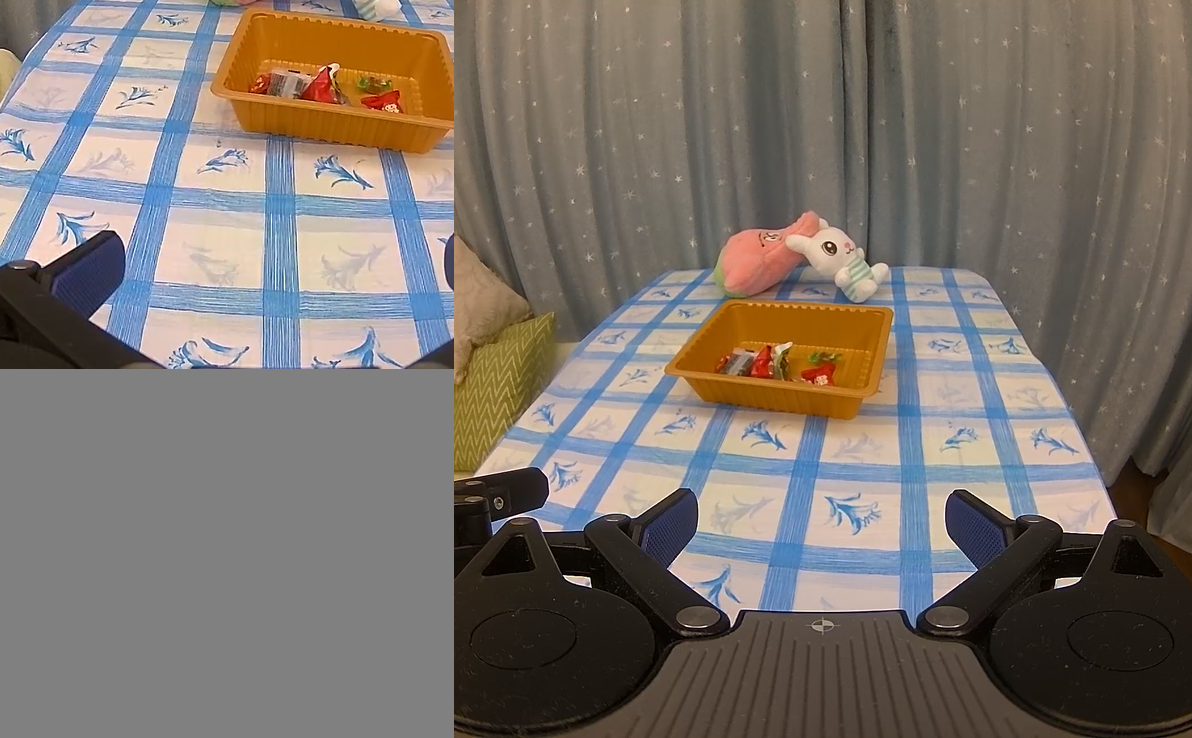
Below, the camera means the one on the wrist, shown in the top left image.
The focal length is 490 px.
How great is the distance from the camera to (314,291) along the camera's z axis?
0.383m

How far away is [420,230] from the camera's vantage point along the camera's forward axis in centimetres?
43.0

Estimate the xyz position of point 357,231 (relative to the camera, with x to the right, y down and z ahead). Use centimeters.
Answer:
(11.6, 4.4, 43.2)

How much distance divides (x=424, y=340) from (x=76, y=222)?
1.024 ft

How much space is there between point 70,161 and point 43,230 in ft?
0.312

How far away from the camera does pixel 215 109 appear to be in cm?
57.0

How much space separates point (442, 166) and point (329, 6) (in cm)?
44.0

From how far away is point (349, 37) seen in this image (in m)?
0.609

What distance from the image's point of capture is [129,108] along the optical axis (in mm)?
569

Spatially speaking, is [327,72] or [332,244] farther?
[327,72]

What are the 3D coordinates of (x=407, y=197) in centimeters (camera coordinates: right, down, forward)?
(17.7, 1.5, 46.3)

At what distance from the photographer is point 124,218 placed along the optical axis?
0.441 metres

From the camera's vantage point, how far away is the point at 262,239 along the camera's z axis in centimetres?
42.7

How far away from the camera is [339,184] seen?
0.479m

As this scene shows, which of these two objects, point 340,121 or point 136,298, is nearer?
point 136,298

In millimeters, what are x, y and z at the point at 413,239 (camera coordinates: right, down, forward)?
(168, 53, 422)

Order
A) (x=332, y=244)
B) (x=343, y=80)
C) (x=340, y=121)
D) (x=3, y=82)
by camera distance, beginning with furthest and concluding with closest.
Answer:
(x=3, y=82) → (x=343, y=80) → (x=340, y=121) → (x=332, y=244)

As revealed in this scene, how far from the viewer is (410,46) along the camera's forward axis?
59.6 cm

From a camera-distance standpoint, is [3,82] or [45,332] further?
[3,82]

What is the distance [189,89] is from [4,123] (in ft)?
0.764

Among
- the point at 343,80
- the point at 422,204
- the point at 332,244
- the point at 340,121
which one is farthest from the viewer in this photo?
the point at 343,80

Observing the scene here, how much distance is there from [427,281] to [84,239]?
29.8cm

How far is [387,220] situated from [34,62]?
50.7 centimetres
